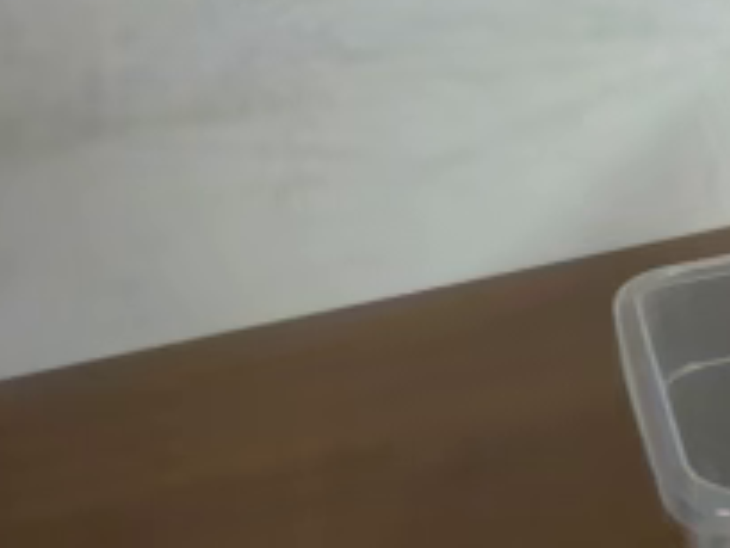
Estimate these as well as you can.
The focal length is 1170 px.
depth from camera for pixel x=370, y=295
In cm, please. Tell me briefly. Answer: Around 64.1 cm.
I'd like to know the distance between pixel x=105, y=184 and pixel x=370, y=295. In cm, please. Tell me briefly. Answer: approx 14.3 cm
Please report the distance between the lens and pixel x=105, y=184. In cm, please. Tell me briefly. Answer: 62.5 cm from the camera.
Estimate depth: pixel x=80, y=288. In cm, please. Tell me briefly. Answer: Depth: 64.6 cm.
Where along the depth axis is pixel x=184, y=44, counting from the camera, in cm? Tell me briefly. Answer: 59.8 cm, roughly.
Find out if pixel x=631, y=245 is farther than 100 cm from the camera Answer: No.
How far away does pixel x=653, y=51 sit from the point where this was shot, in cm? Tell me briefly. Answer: That's 58.6 cm.
